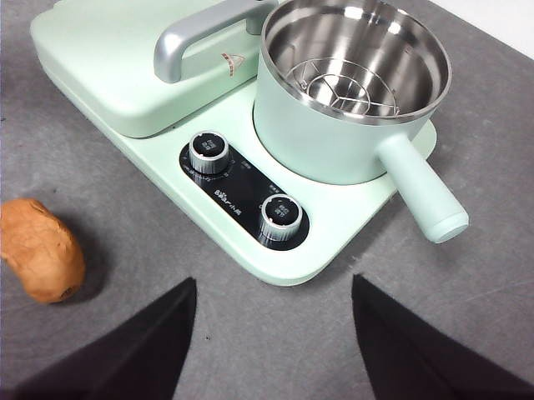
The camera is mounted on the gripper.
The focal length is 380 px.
closest to end effector among the lid near 95,45 and the potato	potato
the knob near 209,146 lateral side relative to the gripper	left
forward reach from fingertips to the knob near 209,146 (m)	0.21
